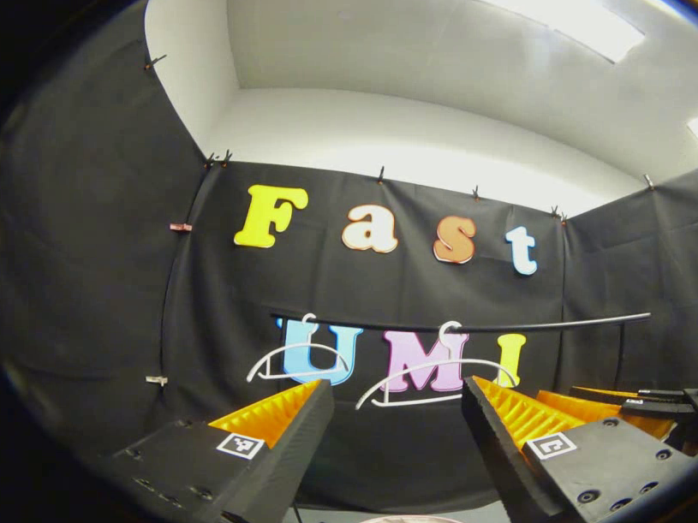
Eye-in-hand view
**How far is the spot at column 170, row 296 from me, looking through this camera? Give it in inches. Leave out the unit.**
40.0

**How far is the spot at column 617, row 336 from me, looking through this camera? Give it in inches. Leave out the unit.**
25.3

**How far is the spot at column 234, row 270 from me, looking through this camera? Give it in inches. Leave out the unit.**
43.0

